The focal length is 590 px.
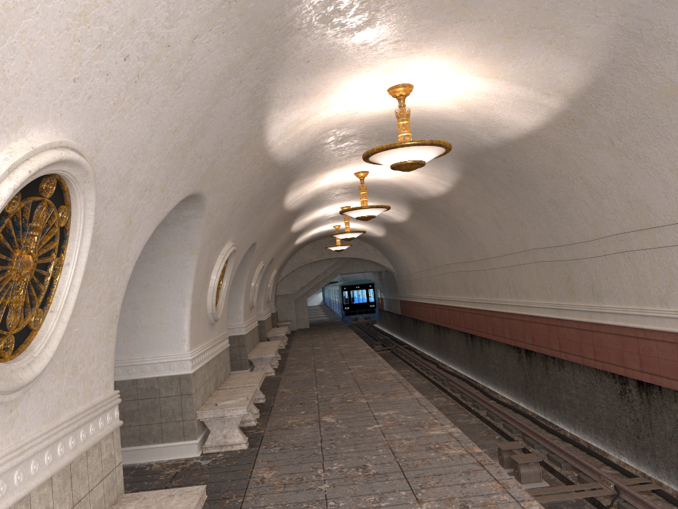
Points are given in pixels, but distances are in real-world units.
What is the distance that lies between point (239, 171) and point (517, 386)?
8.47 m

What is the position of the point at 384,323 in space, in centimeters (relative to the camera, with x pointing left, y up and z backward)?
(-261, -399, -3382)

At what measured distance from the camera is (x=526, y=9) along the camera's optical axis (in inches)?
188

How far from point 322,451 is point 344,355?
892 cm

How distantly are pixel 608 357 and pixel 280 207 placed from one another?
20.2 ft

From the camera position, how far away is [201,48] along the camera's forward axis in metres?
3.50

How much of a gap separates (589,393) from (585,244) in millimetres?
2480

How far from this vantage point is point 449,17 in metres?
4.95

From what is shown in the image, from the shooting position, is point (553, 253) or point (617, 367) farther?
point (553, 253)

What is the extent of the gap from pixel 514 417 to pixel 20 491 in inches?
365

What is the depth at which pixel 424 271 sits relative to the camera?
64.8ft

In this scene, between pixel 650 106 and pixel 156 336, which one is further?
pixel 156 336

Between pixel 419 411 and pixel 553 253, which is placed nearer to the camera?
pixel 419 411

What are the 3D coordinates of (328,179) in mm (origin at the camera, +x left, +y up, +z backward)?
(212, 1446, -11399)

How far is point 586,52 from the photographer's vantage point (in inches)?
203

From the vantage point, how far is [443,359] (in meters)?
19.2

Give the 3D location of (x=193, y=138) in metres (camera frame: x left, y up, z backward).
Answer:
(1.11, 0.89, -4.50)

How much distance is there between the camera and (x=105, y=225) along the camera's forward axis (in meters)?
3.68

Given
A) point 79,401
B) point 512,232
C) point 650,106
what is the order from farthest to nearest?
point 512,232 → point 650,106 → point 79,401

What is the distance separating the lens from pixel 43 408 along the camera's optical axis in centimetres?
314

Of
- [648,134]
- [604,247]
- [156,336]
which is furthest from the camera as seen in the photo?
[604,247]

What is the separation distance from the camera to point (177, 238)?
658 cm

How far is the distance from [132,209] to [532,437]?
7.95 metres
